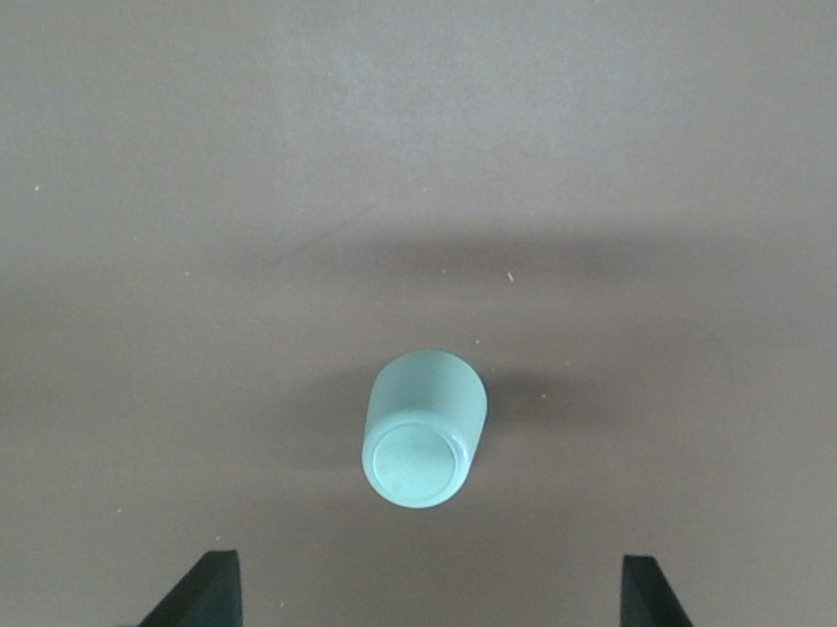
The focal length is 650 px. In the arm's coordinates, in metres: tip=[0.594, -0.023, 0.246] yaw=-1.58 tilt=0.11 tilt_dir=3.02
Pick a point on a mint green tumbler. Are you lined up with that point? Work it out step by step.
Mint green tumbler: at (427, 398)
Going straight down, the gripper lands at: (464, 341)
Offset right in the picture ≈ -0.019 m
Offset up in the picture ≈ -0.018 m
Picture right, in the arm's axes = (cos(yaw), sin(yaw)) = (cos(-1.58), sin(-1.58)) = (-0.009, -1.000)
Picture up, in the arm's axes = (-sin(yaw), cos(yaw)) = (1.000, -0.009)
Move = offset right × picture right + offset up × picture up = -0.019 × (-0.009, -1.000) + (-0.018) × (1.000, -0.009) = (-0.018, 0.019) m
Goal = tip + move = (0.594, -0.023) + (-0.018, 0.019) = (0.576, -0.004) m
Length of the move = √((-0.018)² + 0.019²) = 0.026 m
Lined up (within 0.02 m)? 0.026 ≥ 0.02, so no
